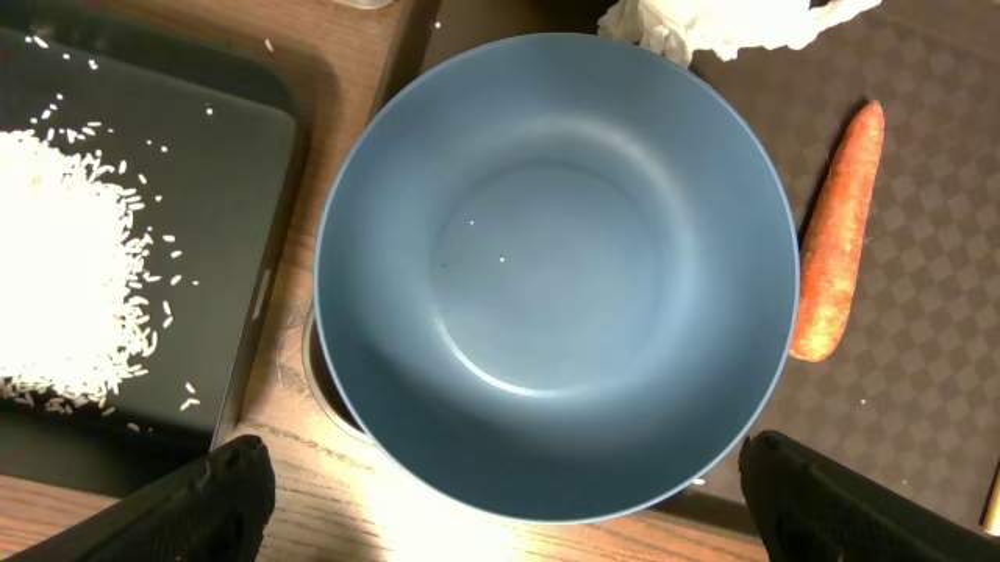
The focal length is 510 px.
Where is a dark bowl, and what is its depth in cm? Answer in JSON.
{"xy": [557, 252], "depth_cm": 25.2}
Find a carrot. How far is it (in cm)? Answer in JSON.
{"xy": [835, 236], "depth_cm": 24.4}
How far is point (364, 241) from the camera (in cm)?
21.8
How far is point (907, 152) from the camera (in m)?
0.270
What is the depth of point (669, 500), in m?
0.265
